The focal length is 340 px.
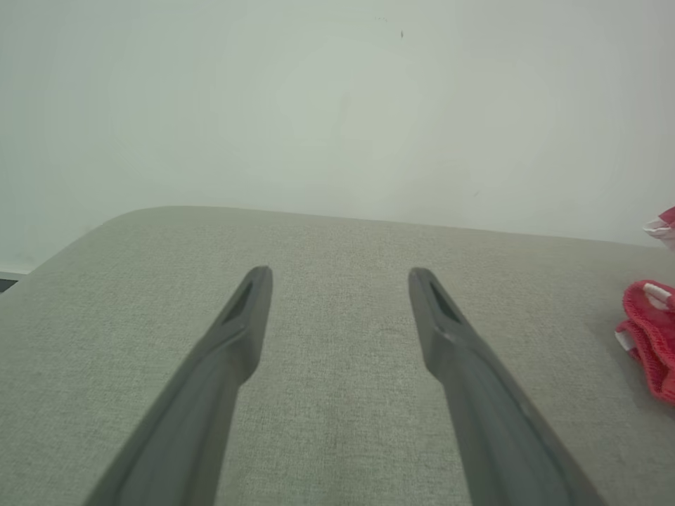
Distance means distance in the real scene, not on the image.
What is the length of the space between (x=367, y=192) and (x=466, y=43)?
285 millimetres

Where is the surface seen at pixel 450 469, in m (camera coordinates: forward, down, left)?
(0.188, 0.125, -0.065)

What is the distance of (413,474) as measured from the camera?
18.6 centimetres

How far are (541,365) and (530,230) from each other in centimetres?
51.2

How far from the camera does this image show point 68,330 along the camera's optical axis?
25.7 cm

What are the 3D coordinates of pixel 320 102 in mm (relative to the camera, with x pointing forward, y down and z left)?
(588, -256, 29)

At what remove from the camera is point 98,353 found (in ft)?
0.779

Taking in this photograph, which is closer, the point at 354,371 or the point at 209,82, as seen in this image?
the point at 354,371

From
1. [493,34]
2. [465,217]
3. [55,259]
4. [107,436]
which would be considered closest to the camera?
[107,436]

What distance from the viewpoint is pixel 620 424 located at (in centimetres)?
22.0

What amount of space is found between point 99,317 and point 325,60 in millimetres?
500

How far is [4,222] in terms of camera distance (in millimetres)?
688

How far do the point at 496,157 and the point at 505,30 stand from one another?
198 mm

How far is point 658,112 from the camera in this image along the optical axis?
0.586 metres

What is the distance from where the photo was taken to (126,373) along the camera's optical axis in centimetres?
22.4

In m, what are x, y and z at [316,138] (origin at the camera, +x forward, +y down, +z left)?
(0.615, -0.205, 0.037)

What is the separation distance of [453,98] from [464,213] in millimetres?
212

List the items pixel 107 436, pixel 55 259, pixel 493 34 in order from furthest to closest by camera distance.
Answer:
pixel 493 34 > pixel 55 259 > pixel 107 436

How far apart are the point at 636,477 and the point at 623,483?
0.46 inches

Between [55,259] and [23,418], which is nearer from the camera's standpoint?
[23,418]

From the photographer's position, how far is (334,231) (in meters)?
0.433

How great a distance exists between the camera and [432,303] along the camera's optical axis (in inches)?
3.62

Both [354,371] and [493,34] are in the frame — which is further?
[493,34]
